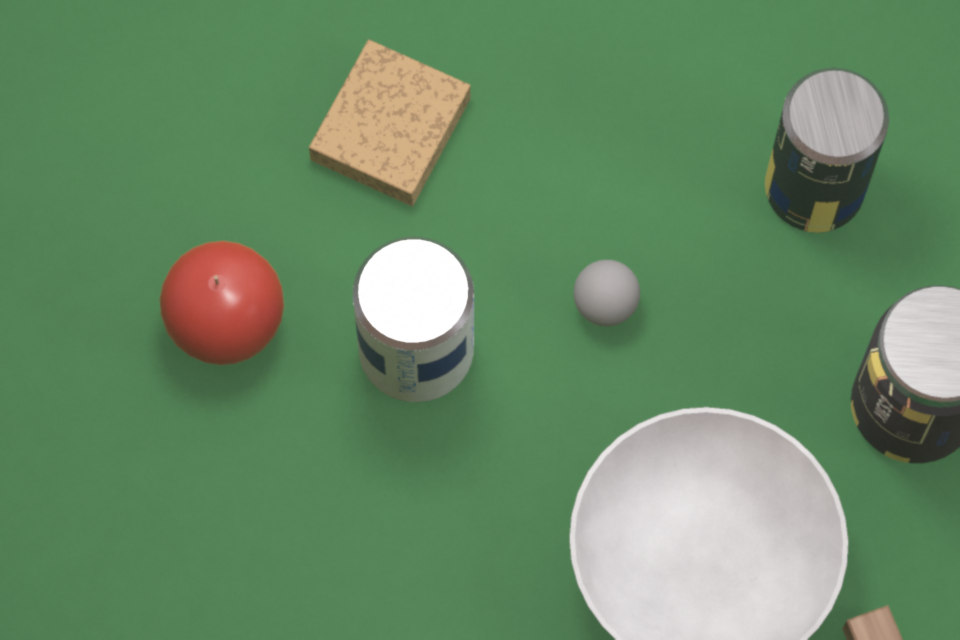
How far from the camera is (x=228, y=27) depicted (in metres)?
1.94

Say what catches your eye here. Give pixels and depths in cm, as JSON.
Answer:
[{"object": "box", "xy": [390, 122], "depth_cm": 189.1}, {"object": "bowl", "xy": [708, 532], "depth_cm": 181.7}]

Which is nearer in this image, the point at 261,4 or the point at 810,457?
the point at 810,457

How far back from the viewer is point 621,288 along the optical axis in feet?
6.01

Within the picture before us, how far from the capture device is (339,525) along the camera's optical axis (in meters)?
1.82

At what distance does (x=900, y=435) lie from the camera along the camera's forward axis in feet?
5.86

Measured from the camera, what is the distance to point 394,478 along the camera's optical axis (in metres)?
1.83

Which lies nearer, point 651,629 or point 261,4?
point 651,629

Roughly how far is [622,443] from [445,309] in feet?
0.47

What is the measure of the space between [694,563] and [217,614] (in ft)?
0.98

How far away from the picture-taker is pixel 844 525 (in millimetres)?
1774

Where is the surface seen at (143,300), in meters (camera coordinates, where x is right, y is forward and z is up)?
(-0.218, 1.873, 0.013)

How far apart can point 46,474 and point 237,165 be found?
24.2 cm

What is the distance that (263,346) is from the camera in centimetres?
182.6

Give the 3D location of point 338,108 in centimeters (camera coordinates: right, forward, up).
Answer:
(-9.3, 189.4, 13.9)

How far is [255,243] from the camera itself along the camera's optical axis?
188.6 cm

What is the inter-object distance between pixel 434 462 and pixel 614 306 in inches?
5.96
